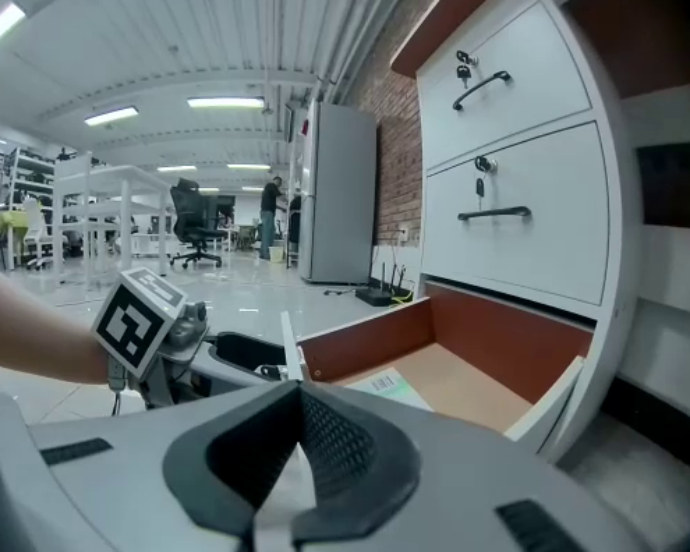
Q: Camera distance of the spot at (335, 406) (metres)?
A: 0.083 m.
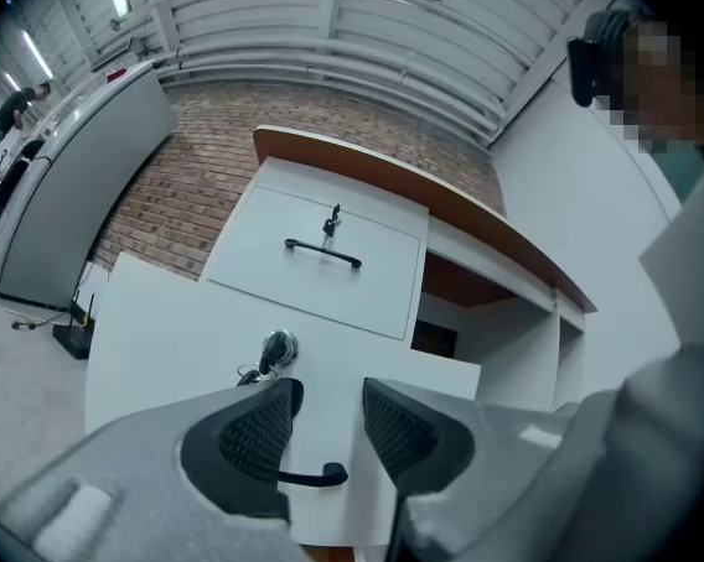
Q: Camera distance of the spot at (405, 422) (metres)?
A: 0.065 m.
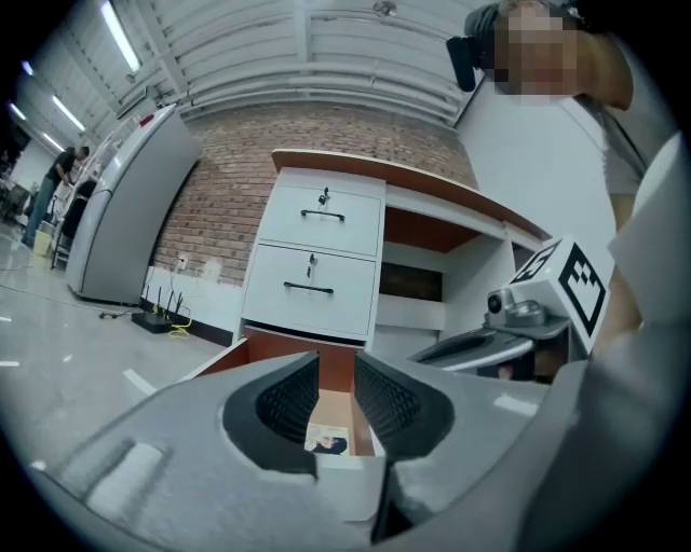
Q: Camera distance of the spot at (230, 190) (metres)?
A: 1.049 m.
